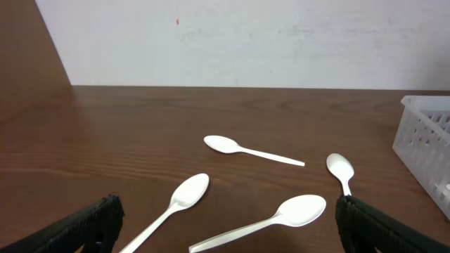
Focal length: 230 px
Input: In tool terms, how much left/right and up/down until the tool tip points at the white plastic spoon seen at (302, 208)? No need to be exact.
Output: Right: 0.09 m; down: 0.14 m
Input: lateral offset of the white basket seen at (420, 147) from the end effector's fingertips. No need to be exact.
Output: Right: 0.26 m
Input: How far should the end effector advance along its axis to be level with the white plastic spoon seen at (302, 208)? No need to be exact.
Output: 0.13 m
Input: By how much should the gripper move forward to bring its tips level with the white basket? No need to be exact.
Output: 0.19 m
